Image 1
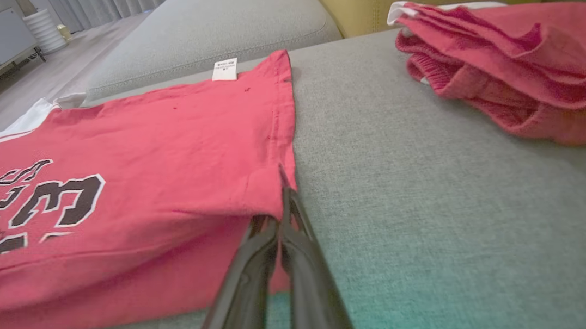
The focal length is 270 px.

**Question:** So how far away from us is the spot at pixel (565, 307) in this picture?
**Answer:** 4.0 inches

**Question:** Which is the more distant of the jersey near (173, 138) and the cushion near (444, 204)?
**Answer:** the jersey

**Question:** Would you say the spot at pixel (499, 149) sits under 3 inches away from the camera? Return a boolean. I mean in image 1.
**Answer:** false

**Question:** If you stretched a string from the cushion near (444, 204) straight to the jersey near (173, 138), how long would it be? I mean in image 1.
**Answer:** 7.6 inches

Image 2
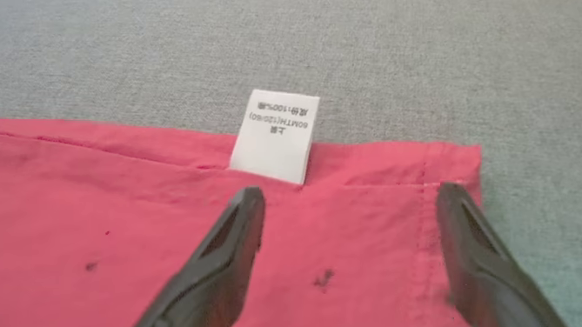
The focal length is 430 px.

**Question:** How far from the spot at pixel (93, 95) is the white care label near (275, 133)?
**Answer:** 3.8 inches

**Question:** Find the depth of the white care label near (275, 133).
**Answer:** 6.1 inches

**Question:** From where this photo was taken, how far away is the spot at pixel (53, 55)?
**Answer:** 9.2 inches

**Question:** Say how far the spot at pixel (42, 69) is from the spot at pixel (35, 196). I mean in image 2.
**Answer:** 3.5 inches

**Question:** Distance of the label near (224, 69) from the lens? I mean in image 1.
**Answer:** 11.3 inches

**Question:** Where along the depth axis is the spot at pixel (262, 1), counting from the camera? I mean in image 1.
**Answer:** 25.0 inches

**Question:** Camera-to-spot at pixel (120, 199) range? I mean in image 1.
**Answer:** 6.7 inches

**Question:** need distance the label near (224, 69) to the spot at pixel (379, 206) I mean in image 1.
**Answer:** 8.9 inches

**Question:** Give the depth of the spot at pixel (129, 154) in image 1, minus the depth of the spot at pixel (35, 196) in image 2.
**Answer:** 1.7 inches

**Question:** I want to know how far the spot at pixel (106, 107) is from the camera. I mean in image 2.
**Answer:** 7.7 inches

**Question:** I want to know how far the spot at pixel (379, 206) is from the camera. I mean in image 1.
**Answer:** 5.6 inches

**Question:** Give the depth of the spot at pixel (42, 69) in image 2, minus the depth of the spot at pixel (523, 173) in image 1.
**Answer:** 3.1 inches

